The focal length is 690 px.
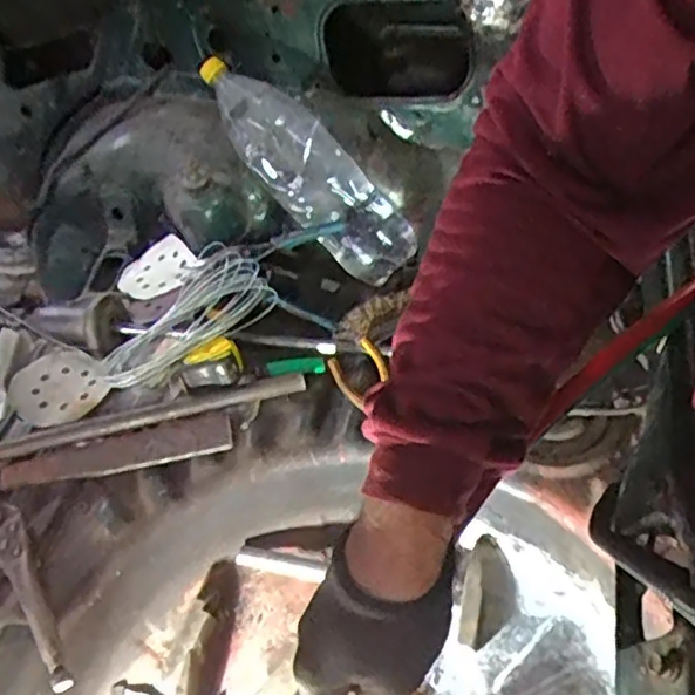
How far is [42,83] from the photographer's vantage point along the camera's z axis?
3.757ft

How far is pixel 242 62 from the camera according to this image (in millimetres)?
887

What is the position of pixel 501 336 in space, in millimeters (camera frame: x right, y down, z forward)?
(82, -6, 365)

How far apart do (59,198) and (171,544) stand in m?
0.601

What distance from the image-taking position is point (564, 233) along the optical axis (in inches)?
14.29

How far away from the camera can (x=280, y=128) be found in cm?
86.0

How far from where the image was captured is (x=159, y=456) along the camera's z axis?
0.763 m

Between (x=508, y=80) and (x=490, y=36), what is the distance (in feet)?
1.624

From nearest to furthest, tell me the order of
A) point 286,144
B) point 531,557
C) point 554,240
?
point 554,240 → point 531,557 → point 286,144

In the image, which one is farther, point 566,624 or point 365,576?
point 566,624

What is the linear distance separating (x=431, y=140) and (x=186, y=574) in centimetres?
62.0

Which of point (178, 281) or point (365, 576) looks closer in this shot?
point (365, 576)

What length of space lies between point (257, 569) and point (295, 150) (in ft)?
1.675

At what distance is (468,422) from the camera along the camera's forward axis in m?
0.361

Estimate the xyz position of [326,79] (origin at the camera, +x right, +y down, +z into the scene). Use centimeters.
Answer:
(-2.7, -34.0, 88.5)

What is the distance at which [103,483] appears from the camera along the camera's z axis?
2.493 ft

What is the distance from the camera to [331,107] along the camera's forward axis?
900 millimetres

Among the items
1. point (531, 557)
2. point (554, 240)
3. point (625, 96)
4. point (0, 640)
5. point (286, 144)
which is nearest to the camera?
point (625, 96)

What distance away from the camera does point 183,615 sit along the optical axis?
0.781m

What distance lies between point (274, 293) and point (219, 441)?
19.8 centimetres

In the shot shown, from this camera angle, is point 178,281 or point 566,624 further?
point 178,281

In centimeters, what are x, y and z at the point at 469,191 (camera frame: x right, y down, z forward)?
(6.6, -8.4, 37.2)

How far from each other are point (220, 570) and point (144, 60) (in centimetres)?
67.3
